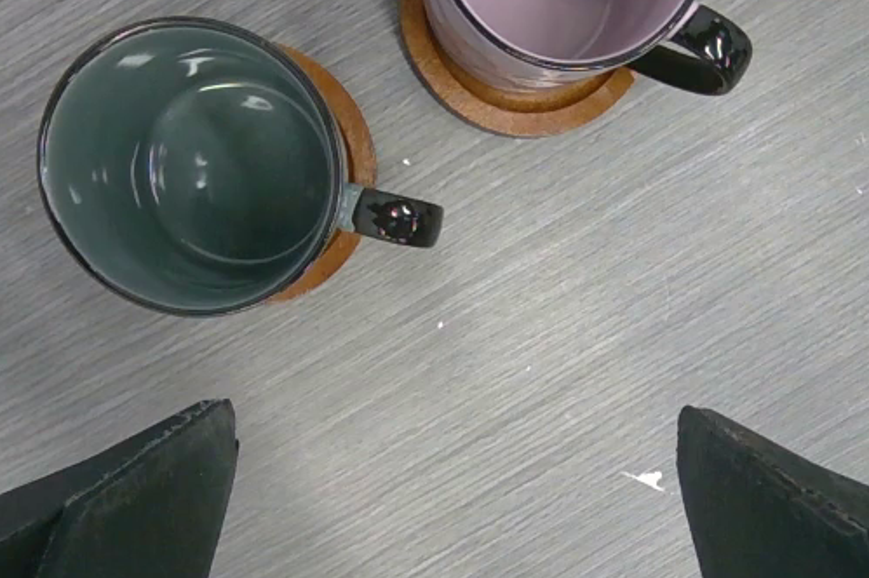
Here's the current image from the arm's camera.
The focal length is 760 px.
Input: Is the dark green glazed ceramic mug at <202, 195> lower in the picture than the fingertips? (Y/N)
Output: N.
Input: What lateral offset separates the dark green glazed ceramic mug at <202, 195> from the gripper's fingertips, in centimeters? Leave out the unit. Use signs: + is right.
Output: -10.5
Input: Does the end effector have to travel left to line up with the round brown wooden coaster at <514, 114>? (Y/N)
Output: N.
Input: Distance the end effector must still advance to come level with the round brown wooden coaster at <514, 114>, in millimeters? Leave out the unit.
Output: 189
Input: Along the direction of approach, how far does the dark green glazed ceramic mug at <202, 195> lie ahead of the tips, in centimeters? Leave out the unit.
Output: 15.5
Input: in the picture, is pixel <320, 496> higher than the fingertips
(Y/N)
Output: N.
